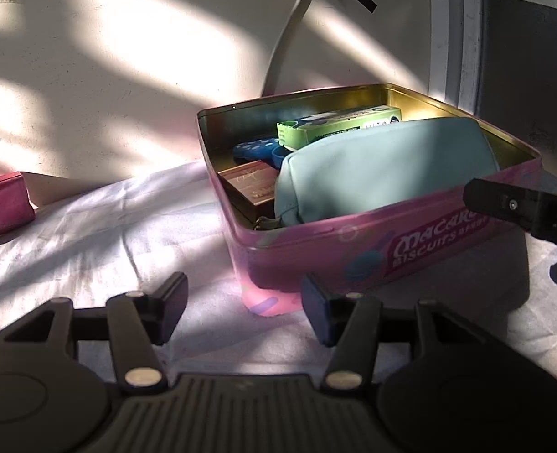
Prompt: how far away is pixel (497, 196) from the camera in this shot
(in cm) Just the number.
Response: 15.5

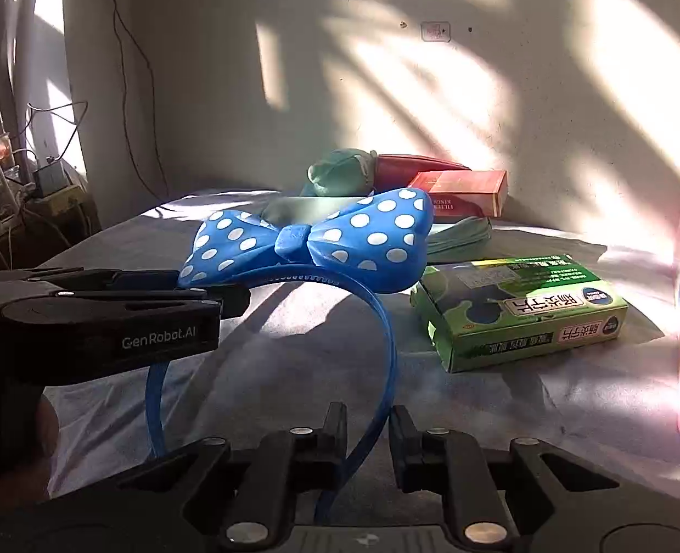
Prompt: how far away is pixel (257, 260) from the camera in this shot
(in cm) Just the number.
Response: 22.5

